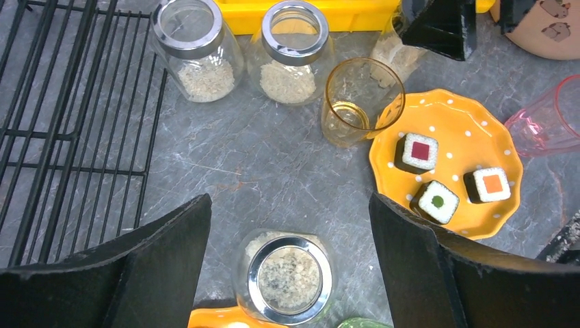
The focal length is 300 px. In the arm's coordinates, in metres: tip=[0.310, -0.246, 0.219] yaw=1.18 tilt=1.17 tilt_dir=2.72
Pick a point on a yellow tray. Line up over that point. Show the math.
Yellow tray: pixel (446, 116)
Spot straight below the gripper: (280, 232)
Gap right in the image ≈ 0.219 m
Gap up in the image ≈ 0.151 m
Image right, in the arm's axes = (cos(yaw), sin(yaw)) = (cos(1.18), sin(1.18)) = (0.381, 0.925)
Image up, in the arm's axes = (-sin(yaw), cos(yaw)) = (-0.925, 0.381)
Move = gap right × image right + gap up × image up = 0.219 × (0.381, 0.925) + 0.151 × (-0.925, 0.381) = (-0.056, 0.260) m
New position = tip + move = (0.310, -0.246) + (-0.056, 0.260) = (0.254, 0.014) m
Distance to move = √((-0.056)² + 0.260²) = 0.266 m
Lined up to begin with (within 0.02 m)? 0.266 ≥ 0.02, so no
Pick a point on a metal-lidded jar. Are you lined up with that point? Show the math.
Metal-lidded jar: pixel (284, 278)
Spot straight below the gripper: (280, 232)
Gap right in the image ≈ 0.002 m
Gap up in the image ≈ -0.044 m
Image right, in the arm's axes = (cos(yaw), sin(yaw)) = (cos(1.18), sin(1.18)) = (0.381, 0.925)
Image up, in the arm's axes = (-sin(yaw), cos(yaw)) = (-0.925, 0.381)
Move = gap right × image right + gap up × image up = 0.002 × (0.381, 0.925) + (-0.044) × (-0.925, 0.381) = (0.041, -0.015) m
New position = tip + move = (0.310, -0.246) + (0.041, -0.015) = (0.351, -0.261) m
Distance to move = √(0.041² + (-0.015)²) = 0.044 m
Lined up (within 0.02 m)? 0.044 ≥ 0.02, so no
